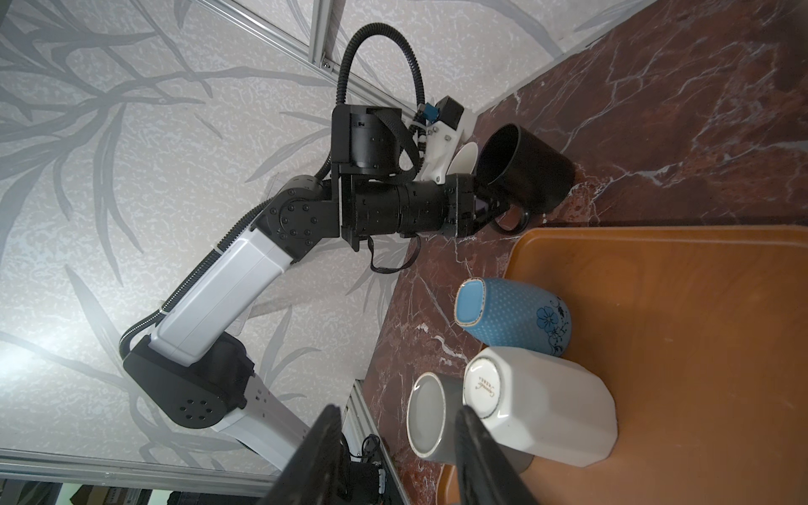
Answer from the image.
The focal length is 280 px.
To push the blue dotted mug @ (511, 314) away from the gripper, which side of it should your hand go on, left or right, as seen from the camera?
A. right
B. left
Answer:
B.
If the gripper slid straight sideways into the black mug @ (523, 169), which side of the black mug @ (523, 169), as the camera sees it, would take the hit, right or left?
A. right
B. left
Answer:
B.
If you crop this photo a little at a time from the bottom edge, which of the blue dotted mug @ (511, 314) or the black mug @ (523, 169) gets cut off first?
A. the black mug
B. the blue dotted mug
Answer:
B.
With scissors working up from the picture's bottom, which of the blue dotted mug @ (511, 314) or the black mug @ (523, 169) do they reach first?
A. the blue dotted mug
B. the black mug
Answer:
A.
